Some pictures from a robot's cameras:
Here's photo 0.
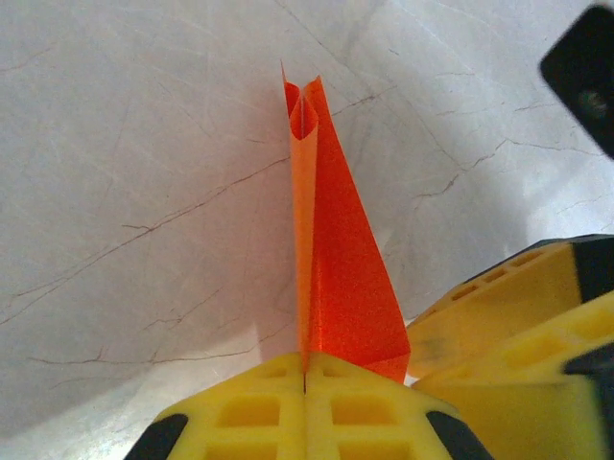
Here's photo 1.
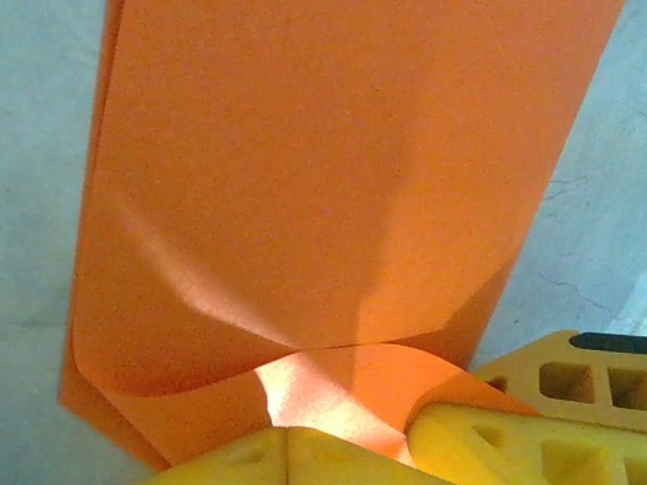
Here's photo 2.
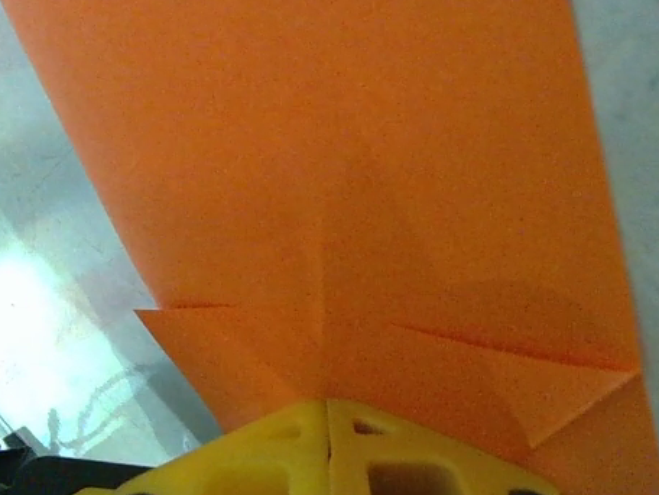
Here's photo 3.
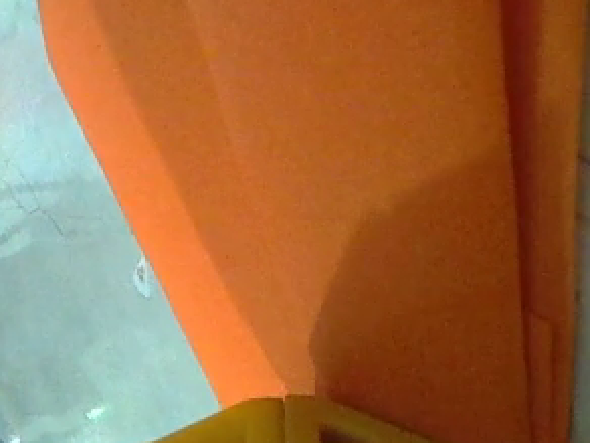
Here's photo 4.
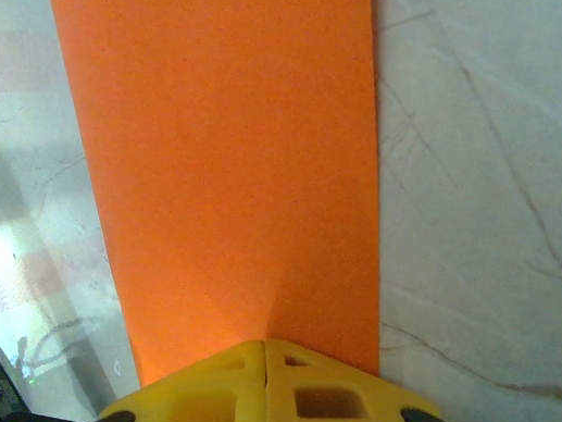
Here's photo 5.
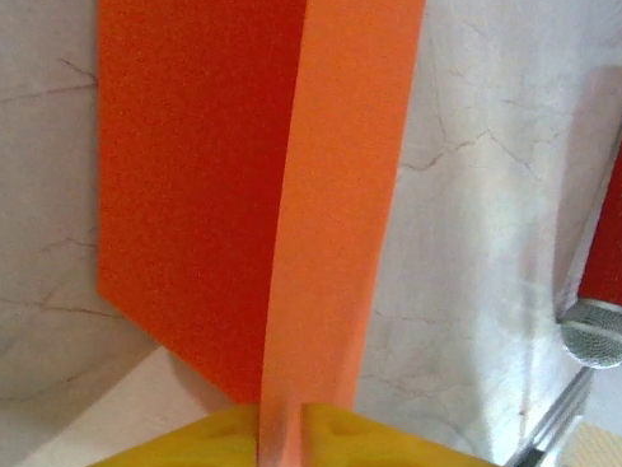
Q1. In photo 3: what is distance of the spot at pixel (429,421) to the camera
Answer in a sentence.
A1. Its depth is about 0.077 m.

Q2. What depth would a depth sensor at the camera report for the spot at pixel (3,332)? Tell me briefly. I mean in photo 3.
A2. Looks like 0.245 m.

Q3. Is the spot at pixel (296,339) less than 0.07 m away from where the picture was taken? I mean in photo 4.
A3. Nope

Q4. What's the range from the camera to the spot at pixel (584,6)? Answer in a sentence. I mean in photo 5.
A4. That's 0.271 m.

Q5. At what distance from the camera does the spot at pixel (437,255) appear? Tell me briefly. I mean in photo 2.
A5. Roughly 0.063 m from the viewpoint.

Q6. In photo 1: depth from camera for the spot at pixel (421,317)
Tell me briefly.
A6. About 0.110 m from the camera.

